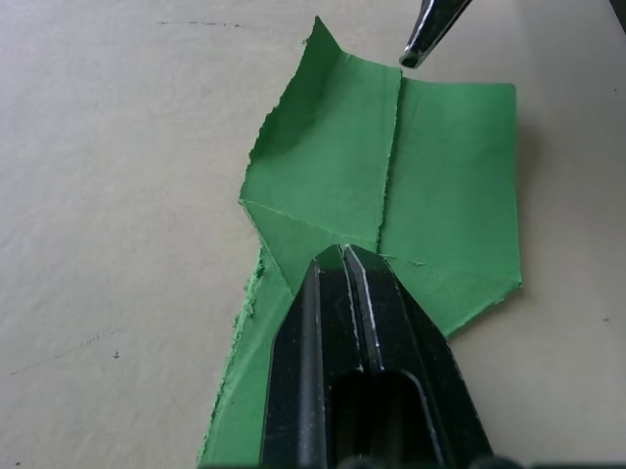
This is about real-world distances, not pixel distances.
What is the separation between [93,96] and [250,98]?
51 millimetres

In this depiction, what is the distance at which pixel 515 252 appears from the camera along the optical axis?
110mm

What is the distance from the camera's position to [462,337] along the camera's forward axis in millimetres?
99

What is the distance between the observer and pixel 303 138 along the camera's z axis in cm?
12.1

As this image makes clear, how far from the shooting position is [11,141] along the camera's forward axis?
114 mm

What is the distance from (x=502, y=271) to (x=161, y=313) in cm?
9.1

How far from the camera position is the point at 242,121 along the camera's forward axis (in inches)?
5.02

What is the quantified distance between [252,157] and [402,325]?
72 millimetres

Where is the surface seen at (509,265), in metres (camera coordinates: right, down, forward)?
(0.055, 0.009, 0.108)

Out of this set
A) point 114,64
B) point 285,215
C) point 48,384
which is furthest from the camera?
point 114,64

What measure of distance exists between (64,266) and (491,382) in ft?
0.37

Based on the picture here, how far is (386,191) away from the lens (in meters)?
0.12

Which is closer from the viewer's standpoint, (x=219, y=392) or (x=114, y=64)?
(x=219, y=392)

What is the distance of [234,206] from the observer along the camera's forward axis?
112mm

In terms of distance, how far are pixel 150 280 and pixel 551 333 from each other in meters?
0.11

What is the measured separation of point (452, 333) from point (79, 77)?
5.61 inches

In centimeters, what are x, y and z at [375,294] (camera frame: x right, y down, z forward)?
(1.1, 1.1, 7.0)

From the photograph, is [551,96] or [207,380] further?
[551,96]

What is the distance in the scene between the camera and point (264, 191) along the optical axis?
112mm

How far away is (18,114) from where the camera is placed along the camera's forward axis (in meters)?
0.12

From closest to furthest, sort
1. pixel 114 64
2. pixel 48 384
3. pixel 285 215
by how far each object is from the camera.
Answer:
pixel 48 384, pixel 285 215, pixel 114 64

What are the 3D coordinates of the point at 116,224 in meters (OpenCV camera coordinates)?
(-0.054, -0.003, 0.105)
